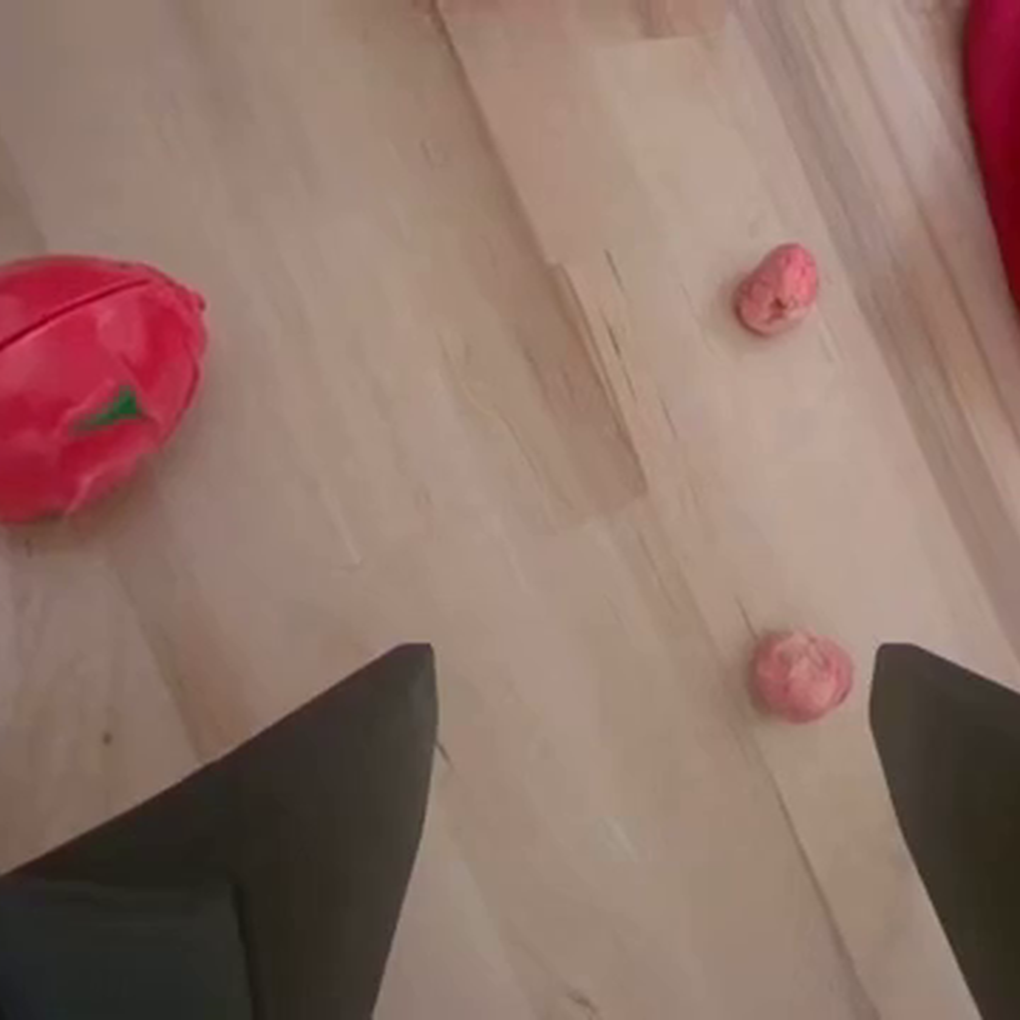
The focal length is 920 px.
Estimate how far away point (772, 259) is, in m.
0.297
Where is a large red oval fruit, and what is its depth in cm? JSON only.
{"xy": [32, 381], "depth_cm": 16.7}
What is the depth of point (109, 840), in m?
0.061
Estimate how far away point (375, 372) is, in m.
0.244
